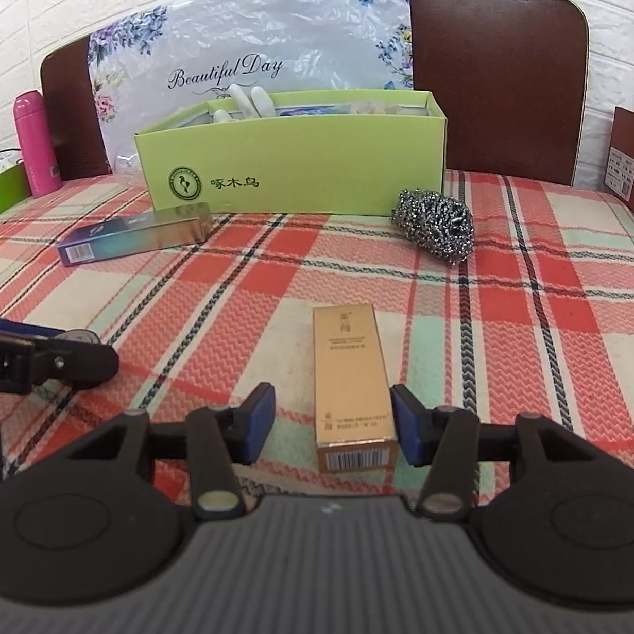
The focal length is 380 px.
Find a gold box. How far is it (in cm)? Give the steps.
Pixel: (355, 382)
Edges: (314, 391), (388, 385)
Apparent span = √((388 − 314)² + (391 − 385)²) = 74 px
Real span ≈ 2.7 cm
Depth = focal length × real span ÷ apparent span = 380 × 2.7 ÷ 74 = 13.9 cm
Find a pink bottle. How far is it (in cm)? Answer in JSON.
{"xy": [37, 145], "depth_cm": 47.3}
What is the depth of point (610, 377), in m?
0.167
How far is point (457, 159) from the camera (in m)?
0.421
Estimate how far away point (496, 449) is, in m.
0.085
